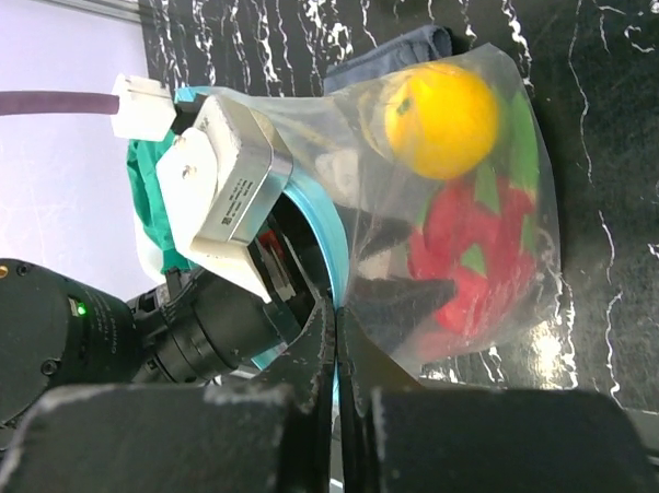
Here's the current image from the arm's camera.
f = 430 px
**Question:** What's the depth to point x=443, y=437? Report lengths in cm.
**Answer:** 3.1 cm

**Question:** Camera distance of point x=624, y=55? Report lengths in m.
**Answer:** 0.287 m

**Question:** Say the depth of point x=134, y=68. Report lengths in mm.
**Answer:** 901 mm

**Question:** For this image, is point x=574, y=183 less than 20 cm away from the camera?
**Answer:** no

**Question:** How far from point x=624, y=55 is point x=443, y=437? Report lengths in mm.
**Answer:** 351 mm

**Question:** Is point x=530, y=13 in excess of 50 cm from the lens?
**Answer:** no

